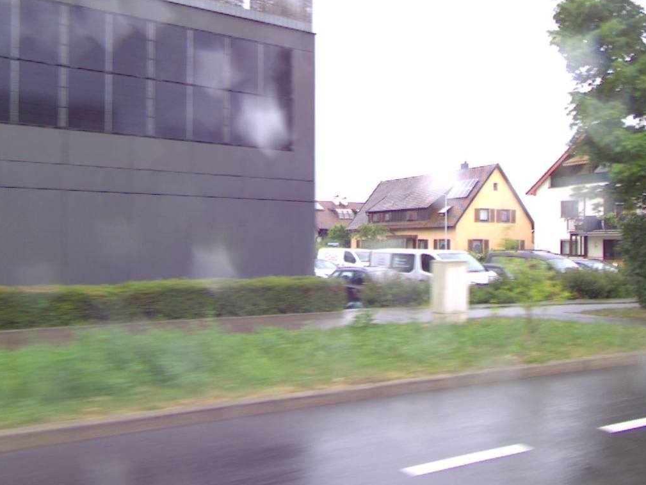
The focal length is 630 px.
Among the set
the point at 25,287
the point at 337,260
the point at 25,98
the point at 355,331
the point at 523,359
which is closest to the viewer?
the point at 523,359

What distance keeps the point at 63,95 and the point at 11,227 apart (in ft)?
8.46

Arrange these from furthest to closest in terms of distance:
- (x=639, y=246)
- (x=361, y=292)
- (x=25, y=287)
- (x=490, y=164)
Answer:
1. (x=490, y=164)
2. (x=361, y=292)
3. (x=639, y=246)
4. (x=25, y=287)

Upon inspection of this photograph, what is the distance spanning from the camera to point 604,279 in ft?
65.9

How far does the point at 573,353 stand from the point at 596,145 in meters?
7.87

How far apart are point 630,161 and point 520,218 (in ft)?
156

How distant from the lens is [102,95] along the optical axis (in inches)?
480

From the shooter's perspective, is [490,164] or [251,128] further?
[490,164]

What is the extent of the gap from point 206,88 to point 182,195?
2.29m

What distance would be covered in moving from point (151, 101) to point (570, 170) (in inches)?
1603

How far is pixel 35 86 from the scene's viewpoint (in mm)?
11483

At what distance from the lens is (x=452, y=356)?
697 centimetres

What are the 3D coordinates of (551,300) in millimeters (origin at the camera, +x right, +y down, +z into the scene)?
(2936, 708, 8331)

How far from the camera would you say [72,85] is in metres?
11.8

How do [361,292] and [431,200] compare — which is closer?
[361,292]

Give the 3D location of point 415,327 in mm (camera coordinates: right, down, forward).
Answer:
(1428, 1266, 9914)

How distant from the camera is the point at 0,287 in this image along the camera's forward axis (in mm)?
10053

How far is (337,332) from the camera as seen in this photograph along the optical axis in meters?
8.99

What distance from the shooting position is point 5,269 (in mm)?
11272

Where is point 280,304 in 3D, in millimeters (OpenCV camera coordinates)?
(-907, 1250, 13297)

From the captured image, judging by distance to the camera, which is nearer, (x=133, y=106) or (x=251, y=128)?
(x=133, y=106)

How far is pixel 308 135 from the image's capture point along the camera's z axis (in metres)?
15.0

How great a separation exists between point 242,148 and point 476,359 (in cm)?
862
